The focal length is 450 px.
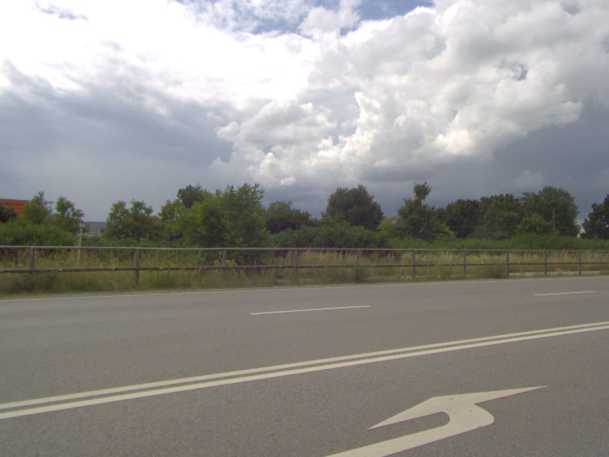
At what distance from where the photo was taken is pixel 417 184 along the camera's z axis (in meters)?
49.6

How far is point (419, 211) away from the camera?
49.0 metres

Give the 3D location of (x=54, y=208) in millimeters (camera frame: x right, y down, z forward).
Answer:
(-18793, -1446, 33599)

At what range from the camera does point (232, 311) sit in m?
8.56

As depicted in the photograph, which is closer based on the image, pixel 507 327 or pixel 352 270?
pixel 507 327

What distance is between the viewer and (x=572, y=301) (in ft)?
37.0

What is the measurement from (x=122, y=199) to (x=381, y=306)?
33.1 meters

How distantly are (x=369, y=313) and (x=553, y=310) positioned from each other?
13.5 ft

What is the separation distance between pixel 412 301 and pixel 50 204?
32.3m

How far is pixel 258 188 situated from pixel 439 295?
10596mm

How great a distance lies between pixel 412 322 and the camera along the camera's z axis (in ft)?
26.4

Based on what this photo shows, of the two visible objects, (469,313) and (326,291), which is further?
(326,291)

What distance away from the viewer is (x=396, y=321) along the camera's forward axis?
8.11 m

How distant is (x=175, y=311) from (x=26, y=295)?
3.96 metres

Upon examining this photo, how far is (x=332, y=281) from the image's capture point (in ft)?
47.8

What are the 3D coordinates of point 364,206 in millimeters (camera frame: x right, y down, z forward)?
(8852, -3122, 68536)

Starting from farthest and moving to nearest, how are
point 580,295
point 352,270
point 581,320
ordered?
1. point 352,270
2. point 580,295
3. point 581,320

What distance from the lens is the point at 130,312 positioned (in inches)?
328

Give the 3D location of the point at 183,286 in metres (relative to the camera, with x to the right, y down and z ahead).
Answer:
(-3.27, 1.51, 12.20)

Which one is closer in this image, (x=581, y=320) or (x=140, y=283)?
(x=581, y=320)

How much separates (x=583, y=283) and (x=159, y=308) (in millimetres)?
14574

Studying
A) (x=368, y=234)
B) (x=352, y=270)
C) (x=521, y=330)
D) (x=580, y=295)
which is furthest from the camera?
(x=368, y=234)

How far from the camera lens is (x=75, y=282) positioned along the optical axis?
12014 millimetres
